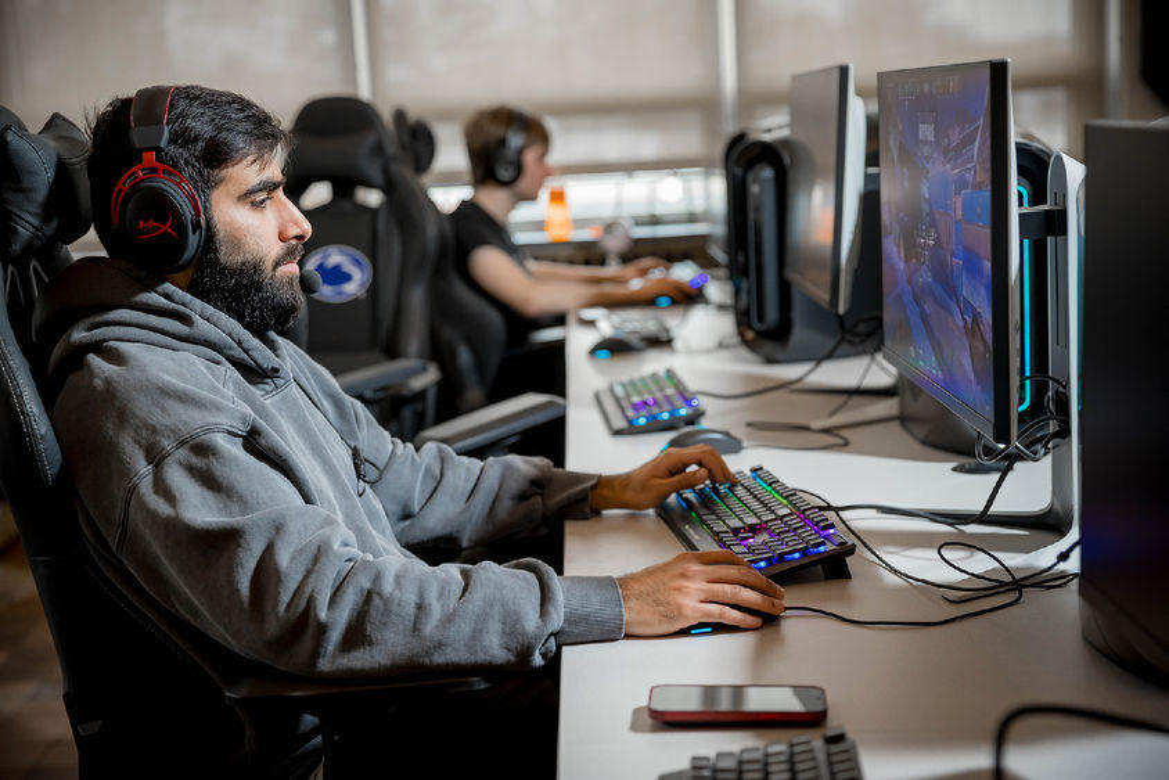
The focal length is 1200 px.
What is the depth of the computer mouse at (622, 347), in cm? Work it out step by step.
Endpoints: (588, 351), (643, 340)
Real size ~ 12.1 cm
Size in the image = sqrt((643 - 588)**2 + (351 - 340)**2) = 56 px
Depth = focal length * real size / size in the image = 1200 * 12.1 / 56 = 259.3 cm
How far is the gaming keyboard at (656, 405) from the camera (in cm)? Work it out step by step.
Endpoints: (604, 420), (697, 396)
Real size ~ 16.0 cm
Size in the image = sqrt((697 - 604)**2 + (420 - 396)**2) = 96 px
Depth = focal length * real size / size in the image = 1200 * 16.0 / 96 = 200.0 cm
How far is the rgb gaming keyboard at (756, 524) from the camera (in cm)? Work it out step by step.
Endpoints: (657, 507), (849, 576)
Real size ~ 23.0 cm
Size in the image = sqrt((849 - 657)**2 + (576 - 507)**2) = 204 px
Depth = focal length * real size / size in the image = 1200 * 23.0 / 204 = 135.3 cm
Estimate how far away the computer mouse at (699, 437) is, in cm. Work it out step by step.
Endpoints: (668, 440), (743, 447)
Real size ~ 10.7 cm
Size in the image = sqrt((743 - 668)**2 + (447 - 440)**2) = 75 px
Depth = focal length * real size / size in the image = 1200 * 10.7 / 75 = 171.2 cm
